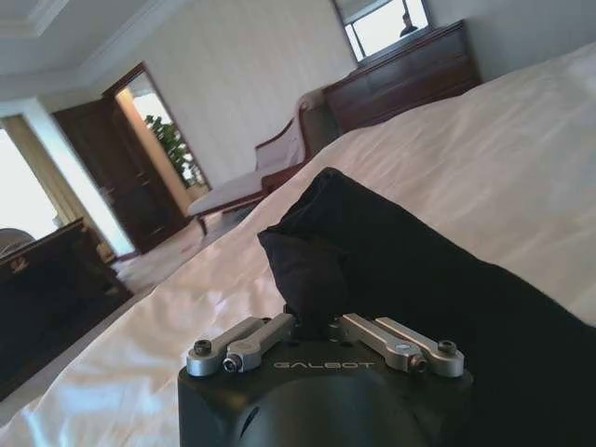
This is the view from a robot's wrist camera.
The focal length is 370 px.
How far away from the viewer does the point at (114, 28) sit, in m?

3.813 m

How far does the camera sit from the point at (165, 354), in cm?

52.8 cm

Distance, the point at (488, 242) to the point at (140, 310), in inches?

22.3 in

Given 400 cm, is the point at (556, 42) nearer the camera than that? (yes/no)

Yes

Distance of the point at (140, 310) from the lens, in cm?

65.2 cm

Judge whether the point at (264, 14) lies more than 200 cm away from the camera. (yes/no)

Yes

